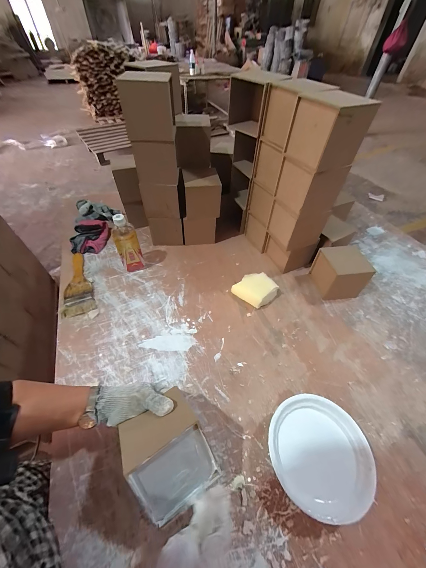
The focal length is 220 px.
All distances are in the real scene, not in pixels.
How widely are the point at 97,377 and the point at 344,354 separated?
1.928 ft

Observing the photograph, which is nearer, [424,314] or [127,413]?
[127,413]

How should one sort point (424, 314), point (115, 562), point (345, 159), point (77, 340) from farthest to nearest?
point (424, 314) → point (77, 340) → point (345, 159) → point (115, 562)

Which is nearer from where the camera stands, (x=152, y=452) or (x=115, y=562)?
(x=152, y=452)

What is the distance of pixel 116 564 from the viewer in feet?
1.087

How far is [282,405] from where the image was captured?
42.9 centimetres

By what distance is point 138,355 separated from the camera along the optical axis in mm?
536

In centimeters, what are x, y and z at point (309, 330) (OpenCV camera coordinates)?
(25.9, 12.4, 59.6)

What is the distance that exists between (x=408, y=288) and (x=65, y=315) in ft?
3.329

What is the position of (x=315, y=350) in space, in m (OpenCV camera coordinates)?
(0.256, 0.166, 0.558)

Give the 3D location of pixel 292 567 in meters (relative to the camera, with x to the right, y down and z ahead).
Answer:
(0.120, 0.428, 0.337)

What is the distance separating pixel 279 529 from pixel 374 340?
1.497ft

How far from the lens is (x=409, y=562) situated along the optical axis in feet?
1.119

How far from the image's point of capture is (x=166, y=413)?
1.147 ft

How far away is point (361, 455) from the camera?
1.266ft

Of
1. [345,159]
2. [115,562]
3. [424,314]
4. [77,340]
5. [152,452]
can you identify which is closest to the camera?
[152,452]

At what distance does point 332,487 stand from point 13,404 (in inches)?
19.78

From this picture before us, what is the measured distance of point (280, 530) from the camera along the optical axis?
0.360m

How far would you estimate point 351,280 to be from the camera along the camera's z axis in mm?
607

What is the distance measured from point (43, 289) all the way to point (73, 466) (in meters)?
1.120

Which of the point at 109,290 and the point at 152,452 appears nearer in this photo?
the point at 152,452

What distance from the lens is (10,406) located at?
0.303 meters

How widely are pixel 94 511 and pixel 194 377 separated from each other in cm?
26.3
